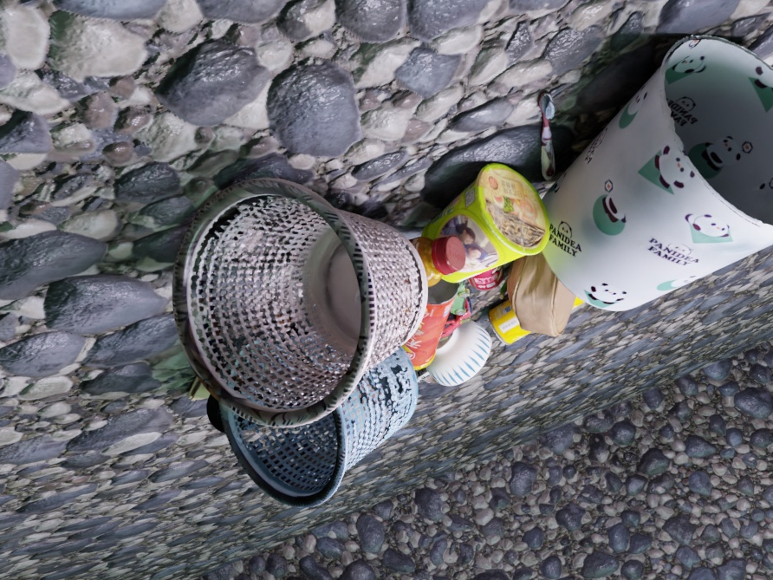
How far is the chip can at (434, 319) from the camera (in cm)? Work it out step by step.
Opposite edges: (452, 283), (415, 369)
True size across the line of sight ≈ 13.4 cm
Size in the image = √((452 - 415)² + (369 - 283)²) = 94 px
Focal length ≈ 800 px
Depth = focal length × true size / size in the image = 800 × 13.4 / 94 = 114.0 cm
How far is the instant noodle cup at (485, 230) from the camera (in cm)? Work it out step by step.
Opposite edges: (422, 237), (532, 184)
True size across the line of sight ≈ 14.0 cm
Size in the image = √((532 - 422)² + (237 - 184)²) = 122 px
Depth = focal length × true size / size in the image = 800 × 14.0 / 122 = 91.8 cm
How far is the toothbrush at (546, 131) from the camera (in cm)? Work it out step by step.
Opposite edges: (546, 92), (549, 181)
True size across the line of sight ≈ 9.8 cm
Size in the image = √((549 - 546)² + (181 - 92)²) = 89 px
Depth = focal length × true size / size in the image = 800 × 9.8 / 89 = 88.1 cm
